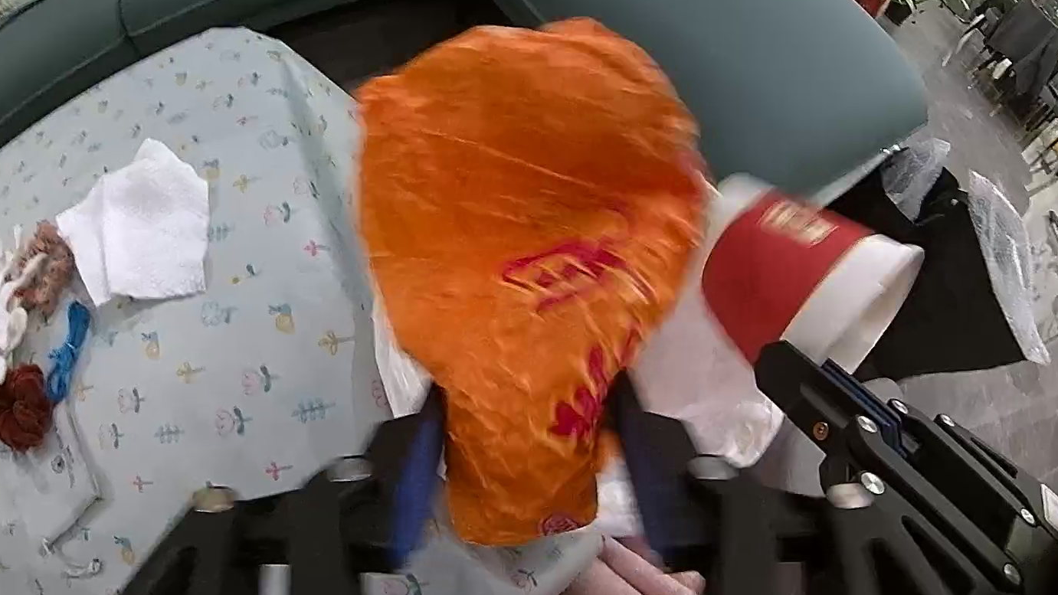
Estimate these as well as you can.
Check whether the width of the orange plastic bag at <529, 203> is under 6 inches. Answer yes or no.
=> Yes
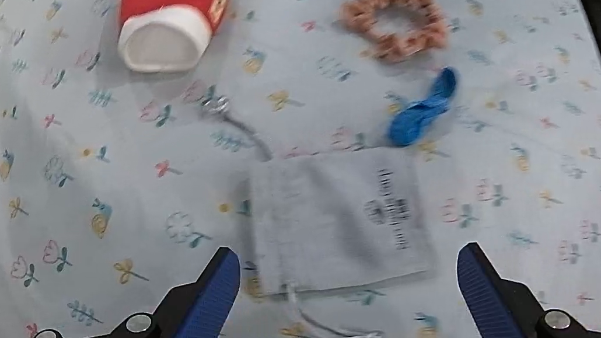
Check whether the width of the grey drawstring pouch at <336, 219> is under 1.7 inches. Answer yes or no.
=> No
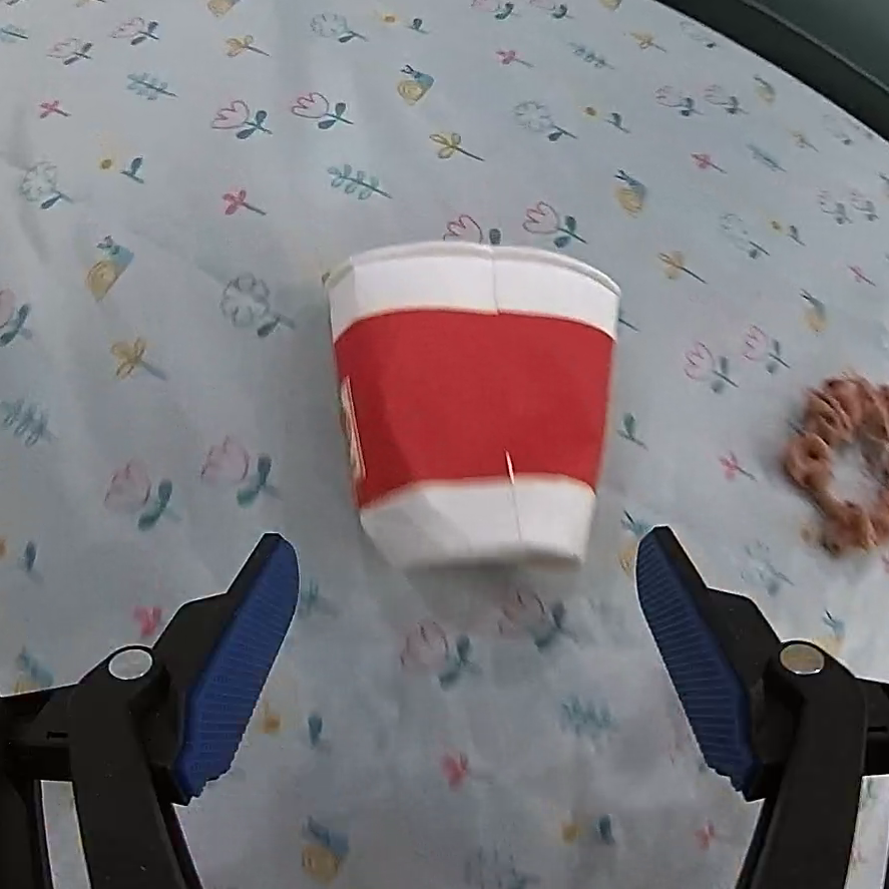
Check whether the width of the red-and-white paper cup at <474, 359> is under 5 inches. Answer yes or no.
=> Yes
